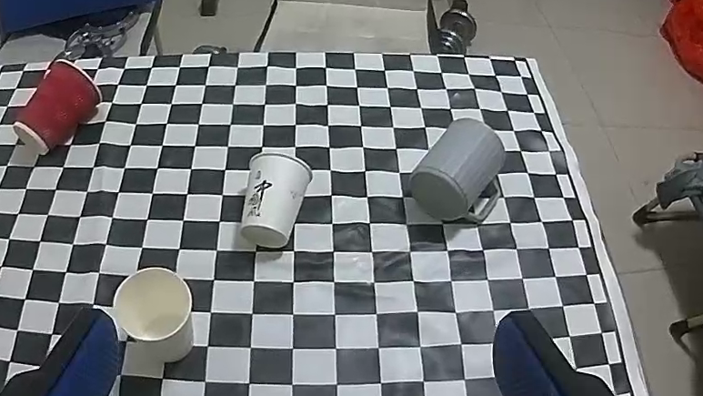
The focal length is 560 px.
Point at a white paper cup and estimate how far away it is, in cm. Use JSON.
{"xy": [280, 178], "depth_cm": 62.4}
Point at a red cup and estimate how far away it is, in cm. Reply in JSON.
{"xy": [68, 96], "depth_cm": 70.9}
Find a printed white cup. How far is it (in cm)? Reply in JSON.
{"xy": [154, 298], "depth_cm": 50.6}
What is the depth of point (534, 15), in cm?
222.0
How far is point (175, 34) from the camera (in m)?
2.050
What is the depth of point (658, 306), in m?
1.349
